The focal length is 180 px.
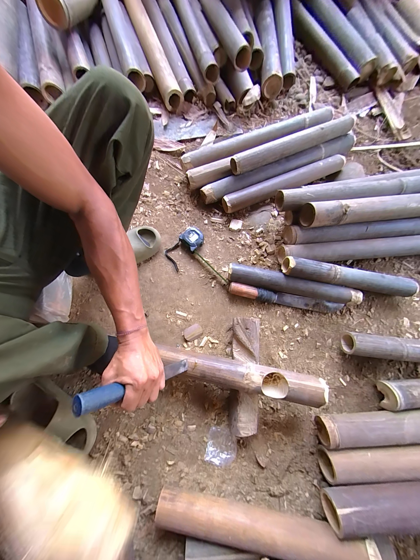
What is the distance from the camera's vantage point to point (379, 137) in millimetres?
746

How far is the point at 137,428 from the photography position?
0.462 m

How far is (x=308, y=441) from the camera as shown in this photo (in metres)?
0.442

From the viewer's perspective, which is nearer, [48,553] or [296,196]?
[48,553]

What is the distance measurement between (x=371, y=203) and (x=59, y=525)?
0.831 m

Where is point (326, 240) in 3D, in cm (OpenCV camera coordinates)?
(35.9, -12.3, 55.3)

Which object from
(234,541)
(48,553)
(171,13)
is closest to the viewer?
(48,553)

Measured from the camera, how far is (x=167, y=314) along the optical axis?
53.7cm

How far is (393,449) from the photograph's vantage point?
408mm

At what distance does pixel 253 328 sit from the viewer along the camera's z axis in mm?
479

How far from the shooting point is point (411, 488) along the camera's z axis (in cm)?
36.9

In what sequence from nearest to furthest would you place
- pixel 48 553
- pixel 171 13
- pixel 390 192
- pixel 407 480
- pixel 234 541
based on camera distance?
pixel 48 553, pixel 234 541, pixel 407 480, pixel 390 192, pixel 171 13

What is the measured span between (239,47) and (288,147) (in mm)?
336

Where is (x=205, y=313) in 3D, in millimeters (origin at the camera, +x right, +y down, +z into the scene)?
(-13, 100, 540)

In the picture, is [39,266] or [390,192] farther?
[390,192]

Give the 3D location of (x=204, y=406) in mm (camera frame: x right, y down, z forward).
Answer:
(-15, 334, 476)

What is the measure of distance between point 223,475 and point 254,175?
2.800 feet

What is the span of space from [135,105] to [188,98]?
2.062ft

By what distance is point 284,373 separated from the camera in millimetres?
412

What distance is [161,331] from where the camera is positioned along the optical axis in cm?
52.7

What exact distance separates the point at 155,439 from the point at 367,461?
487 millimetres

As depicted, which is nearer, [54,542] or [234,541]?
[54,542]

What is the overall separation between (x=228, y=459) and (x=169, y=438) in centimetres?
15.1
